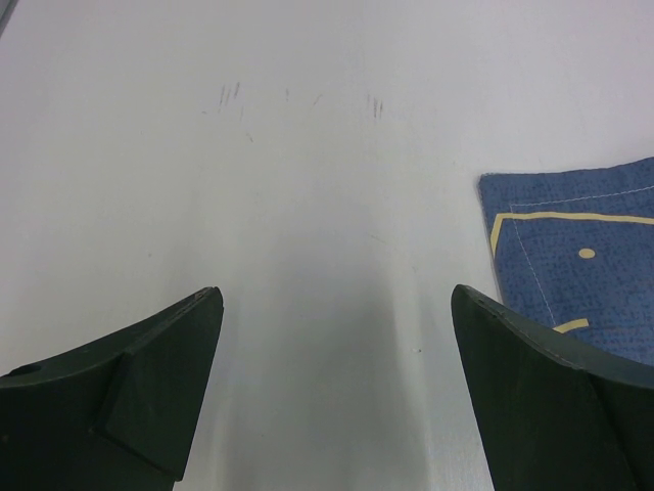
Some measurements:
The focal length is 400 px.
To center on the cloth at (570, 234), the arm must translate right.
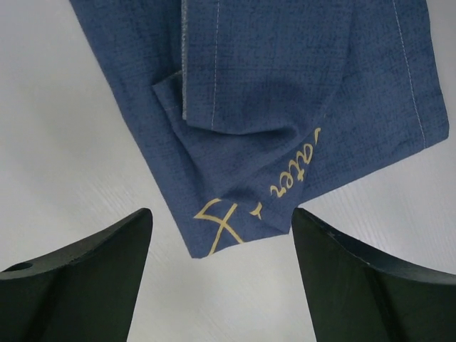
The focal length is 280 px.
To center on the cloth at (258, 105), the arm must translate right.
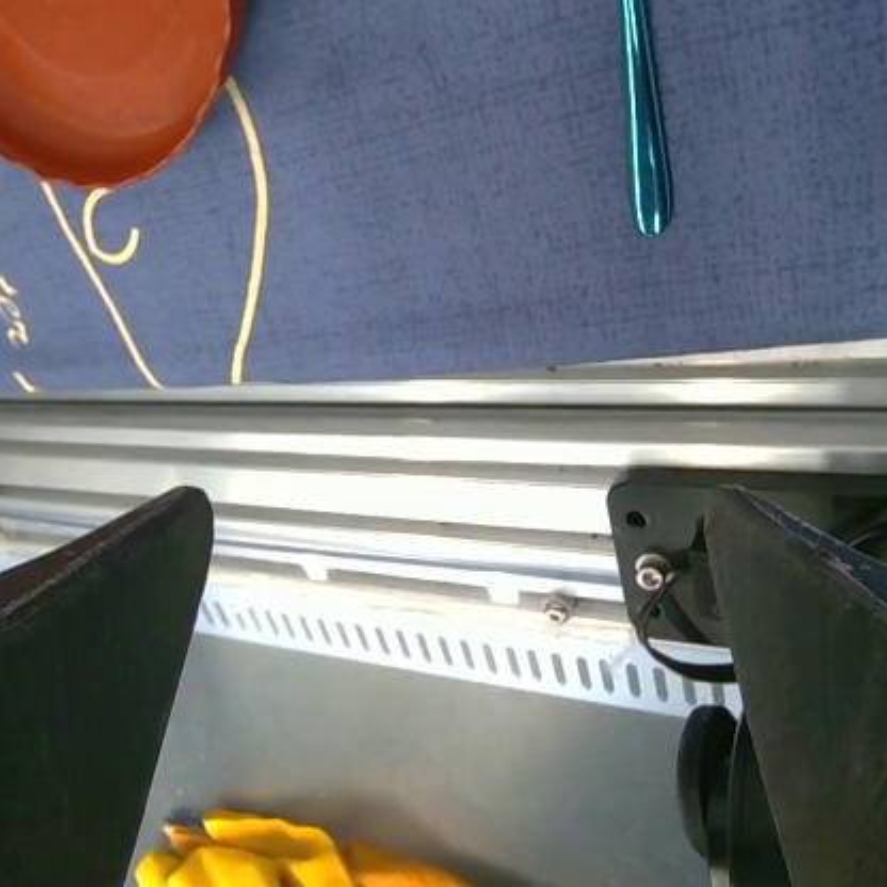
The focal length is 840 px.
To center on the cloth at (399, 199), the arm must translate left.
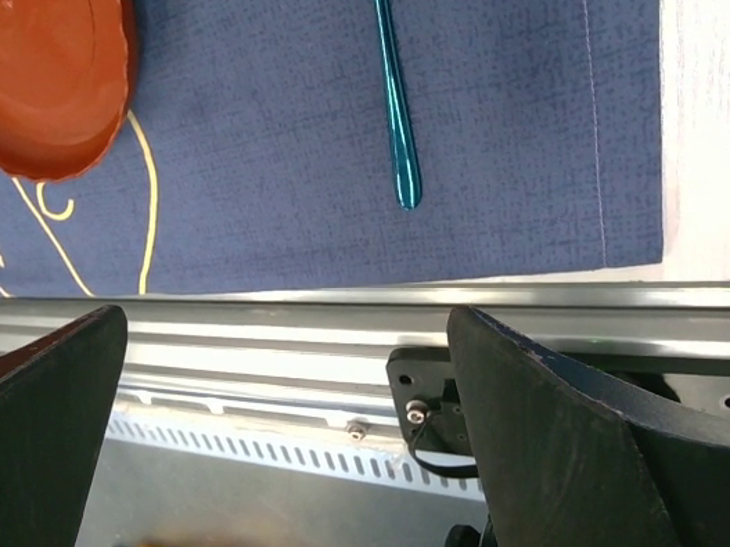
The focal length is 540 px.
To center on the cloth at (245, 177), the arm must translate left.
